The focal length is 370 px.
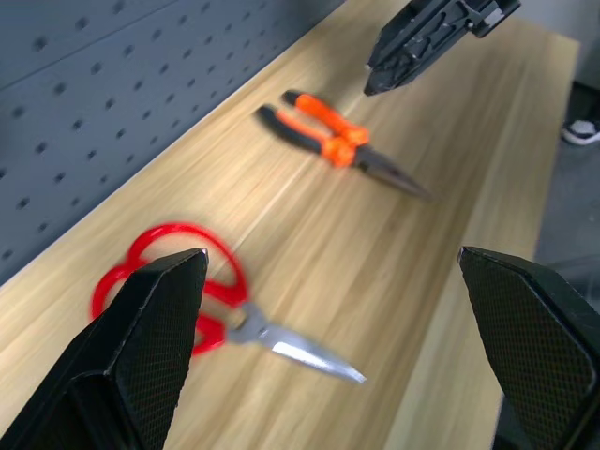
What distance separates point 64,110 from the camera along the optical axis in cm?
20.2

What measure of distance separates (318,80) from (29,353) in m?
0.32

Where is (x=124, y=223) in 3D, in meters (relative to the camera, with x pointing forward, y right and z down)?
(0.245, -0.116, -0.003)

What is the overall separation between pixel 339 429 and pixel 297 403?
2.6 cm

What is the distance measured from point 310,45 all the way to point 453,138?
18.0 cm

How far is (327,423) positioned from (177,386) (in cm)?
14.4

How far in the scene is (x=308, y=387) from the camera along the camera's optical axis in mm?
206

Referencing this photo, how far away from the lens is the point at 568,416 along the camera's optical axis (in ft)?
0.20

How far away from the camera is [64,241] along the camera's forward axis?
0.23m

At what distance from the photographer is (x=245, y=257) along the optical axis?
24.5 cm

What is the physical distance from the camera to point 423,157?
1.049ft

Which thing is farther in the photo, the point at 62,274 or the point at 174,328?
the point at 62,274

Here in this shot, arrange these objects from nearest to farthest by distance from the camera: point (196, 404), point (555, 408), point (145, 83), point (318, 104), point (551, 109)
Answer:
point (555, 408), point (196, 404), point (145, 83), point (318, 104), point (551, 109)

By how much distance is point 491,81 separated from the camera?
40.3 centimetres

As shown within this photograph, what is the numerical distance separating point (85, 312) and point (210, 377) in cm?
8.1

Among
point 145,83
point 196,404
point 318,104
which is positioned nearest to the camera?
point 196,404

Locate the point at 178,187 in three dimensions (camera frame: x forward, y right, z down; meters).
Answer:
(0.268, -0.087, -0.030)

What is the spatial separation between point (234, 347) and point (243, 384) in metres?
0.02

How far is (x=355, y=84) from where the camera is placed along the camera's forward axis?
1.196 feet

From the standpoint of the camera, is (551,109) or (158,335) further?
(551,109)

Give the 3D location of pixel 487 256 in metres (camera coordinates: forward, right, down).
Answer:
(0.092, 0.047, 0.007)

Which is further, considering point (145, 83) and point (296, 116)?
point (296, 116)

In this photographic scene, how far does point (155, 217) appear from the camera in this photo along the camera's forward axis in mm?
251
